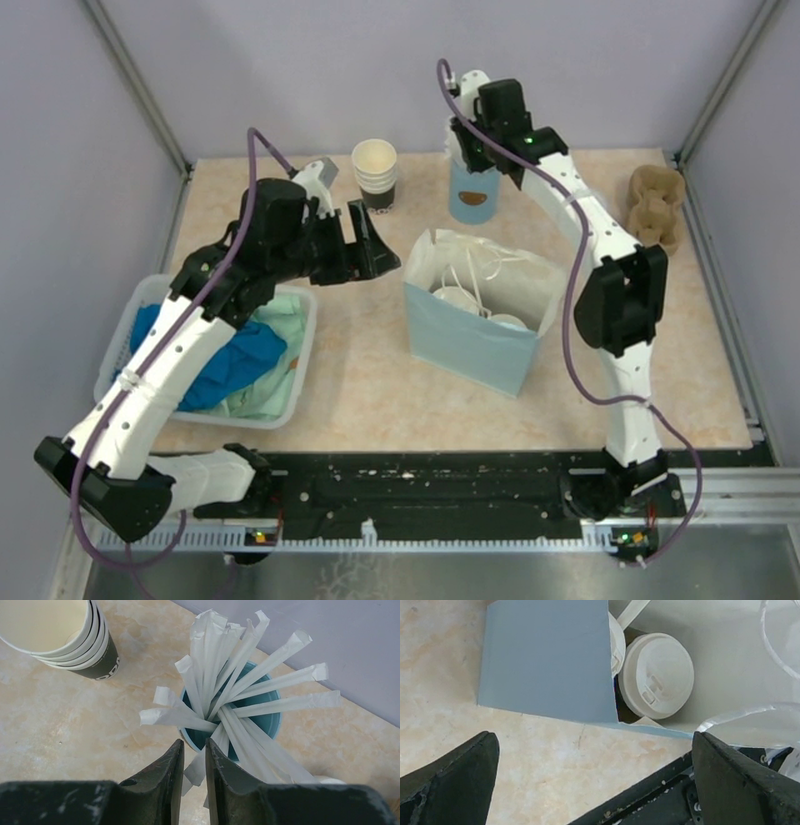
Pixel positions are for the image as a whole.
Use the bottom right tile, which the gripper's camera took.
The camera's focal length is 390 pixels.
how much do we shift the wrist sideways to center the fingers on the open light blue paper bag at pixel (548, 654)
3.2cm to the left
how much do we shift the wrist sideways to center the fingers on the takeout coffee at pixel (656, 675)
6.3cm to the right
How much approach distance remains between the fingertips and the takeout coffee at pixel (656, 675)?
18.6cm
